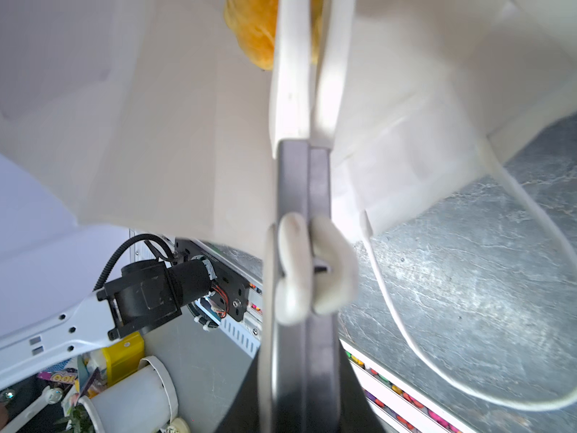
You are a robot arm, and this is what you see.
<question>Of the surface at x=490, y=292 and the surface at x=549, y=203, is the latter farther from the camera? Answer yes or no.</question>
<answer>no</answer>
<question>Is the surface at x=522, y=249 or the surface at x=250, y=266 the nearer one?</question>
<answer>The surface at x=522, y=249, by the look of it.</answer>
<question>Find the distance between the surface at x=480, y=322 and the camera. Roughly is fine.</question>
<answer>Depth: 20 cm.</answer>
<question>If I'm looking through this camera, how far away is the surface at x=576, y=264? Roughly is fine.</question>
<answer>16 cm, roughly.</answer>
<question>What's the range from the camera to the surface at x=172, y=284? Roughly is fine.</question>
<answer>The surface at x=172, y=284 sits about 36 cm away.</answer>
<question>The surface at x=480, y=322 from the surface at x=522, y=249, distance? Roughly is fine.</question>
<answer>Roughly 7 cm in a straight line.</answer>
